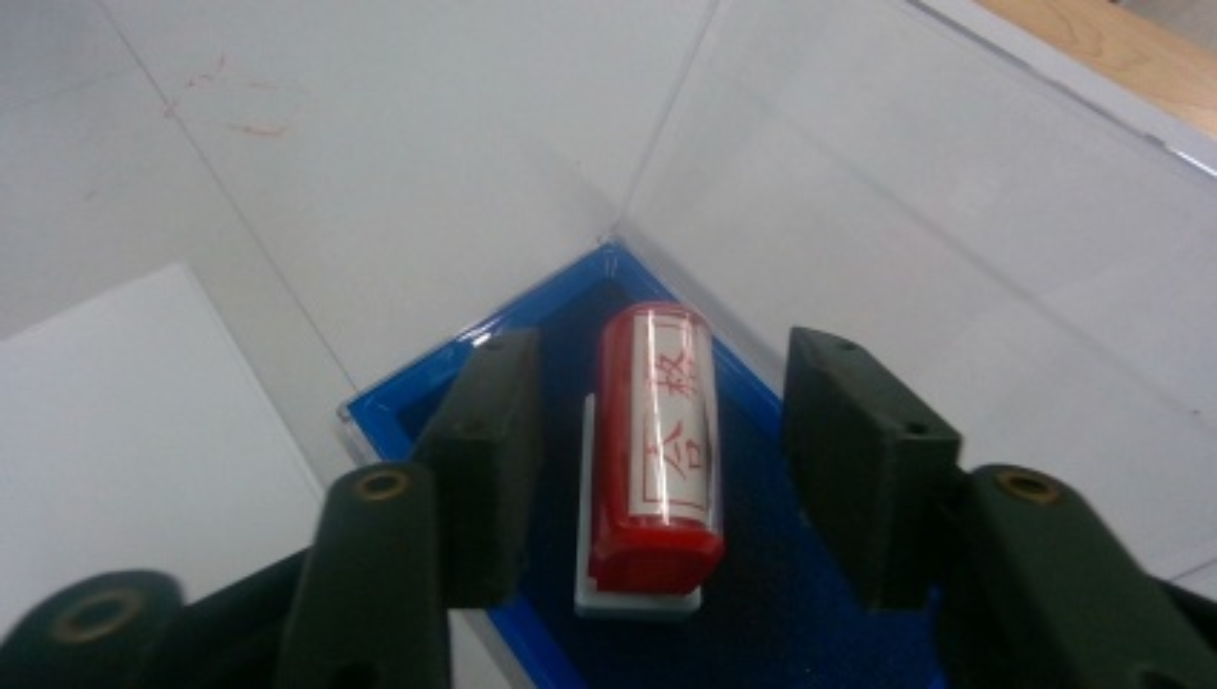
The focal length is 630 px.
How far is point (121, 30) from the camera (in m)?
0.237
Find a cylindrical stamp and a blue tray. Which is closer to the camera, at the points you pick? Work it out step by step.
Cylindrical stamp: pixel (655, 506), depth ~ 9.7 cm
Blue tray: pixel (779, 633), depth ~ 12.6 cm
Depths: 9.7 < 12.6
Answer: cylindrical stamp
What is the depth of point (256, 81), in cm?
22.6
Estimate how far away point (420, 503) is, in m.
0.066
